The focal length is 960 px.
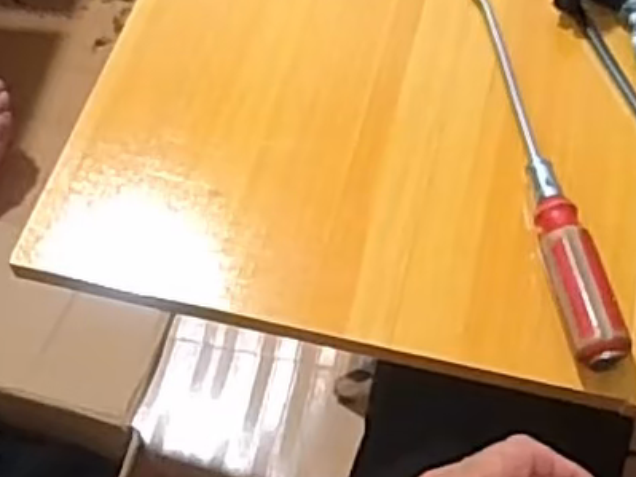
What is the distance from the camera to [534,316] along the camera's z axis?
446 mm

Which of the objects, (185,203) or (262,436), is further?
(262,436)

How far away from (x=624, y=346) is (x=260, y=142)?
211 millimetres

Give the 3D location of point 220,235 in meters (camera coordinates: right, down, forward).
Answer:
(-0.048, -0.002, 0.475)

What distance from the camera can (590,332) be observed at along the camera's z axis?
0.411m

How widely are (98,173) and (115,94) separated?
0.053 m

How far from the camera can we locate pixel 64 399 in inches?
27.46

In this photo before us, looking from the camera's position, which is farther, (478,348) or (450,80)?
(450,80)

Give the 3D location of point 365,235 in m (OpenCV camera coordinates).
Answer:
(0.024, -0.002, 0.474)

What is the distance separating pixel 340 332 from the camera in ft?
1.453

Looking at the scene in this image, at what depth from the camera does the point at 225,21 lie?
54.9 cm

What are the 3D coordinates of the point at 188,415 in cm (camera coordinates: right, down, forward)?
(-13.1, 17.9, 97.6)

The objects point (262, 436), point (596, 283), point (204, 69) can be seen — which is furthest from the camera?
point (262, 436)

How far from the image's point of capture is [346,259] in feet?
1.530

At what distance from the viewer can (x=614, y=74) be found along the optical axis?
514mm

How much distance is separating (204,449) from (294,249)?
1.772 feet

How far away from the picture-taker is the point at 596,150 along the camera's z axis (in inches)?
19.49

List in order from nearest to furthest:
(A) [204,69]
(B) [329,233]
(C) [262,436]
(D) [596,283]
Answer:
1. (D) [596,283]
2. (B) [329,233]
3. (A) [204,69]
4. (C) [262,436]

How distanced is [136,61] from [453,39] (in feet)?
0.586

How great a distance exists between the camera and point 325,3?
0.553 meters

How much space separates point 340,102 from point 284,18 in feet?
0.229
